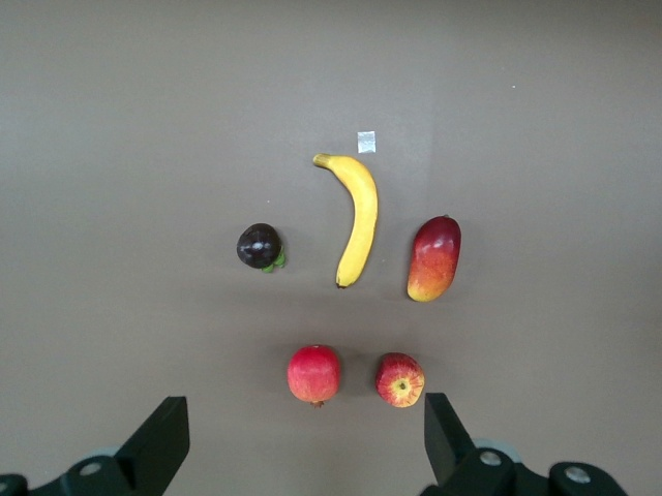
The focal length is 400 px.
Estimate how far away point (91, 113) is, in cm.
57.4
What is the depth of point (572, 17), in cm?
53.4
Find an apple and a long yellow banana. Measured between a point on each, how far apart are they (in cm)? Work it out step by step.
Apple: at (400, 377), depth ≈ 55.0 cm
Long yellow banana: at (348, 169), depth ≈ 54.1 cm
Difference in the image plane ≈ 29.3 cm
Depth difference = 55.0 - 54.1 = 0.9 cm
Distance = sqrt(difference in the image plane^2 + depth difference^2) = sqrt(29.3^2 + 0.9^2) = 29.3 cm
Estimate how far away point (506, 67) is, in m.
0.545
